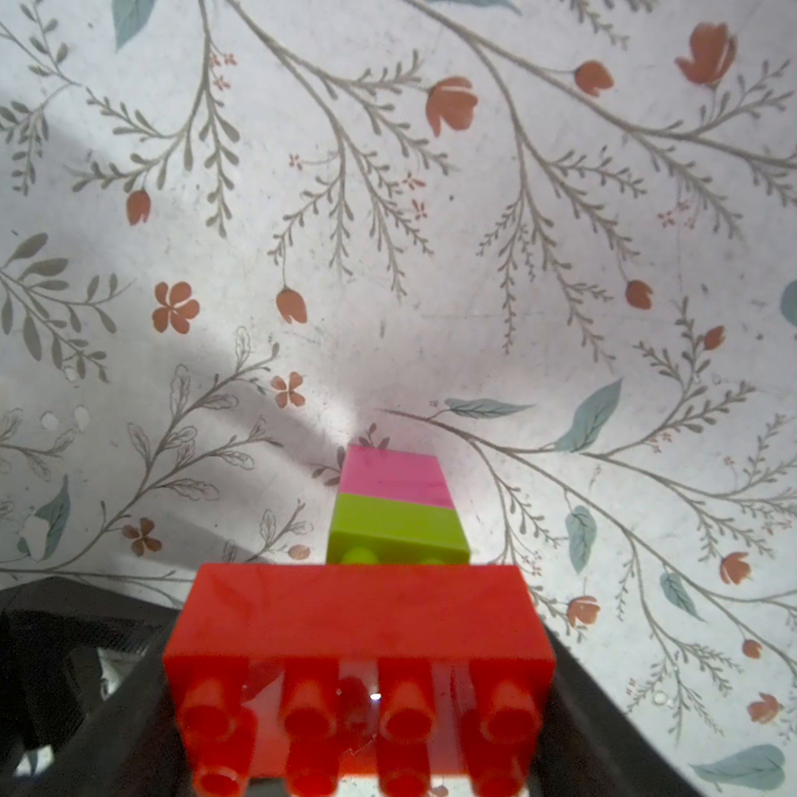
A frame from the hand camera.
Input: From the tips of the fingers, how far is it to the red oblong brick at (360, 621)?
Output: 0.025 m
